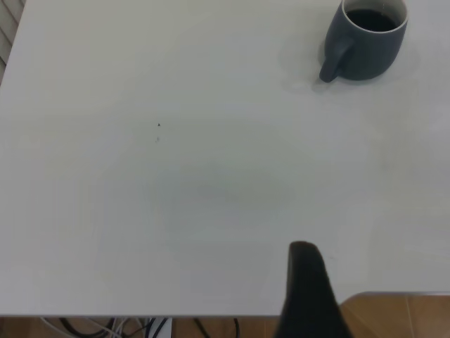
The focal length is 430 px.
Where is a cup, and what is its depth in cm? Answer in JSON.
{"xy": [365, 39], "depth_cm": 50.5}
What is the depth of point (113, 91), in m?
0.581
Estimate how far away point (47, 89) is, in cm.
58.7
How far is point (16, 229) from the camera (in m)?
0.500
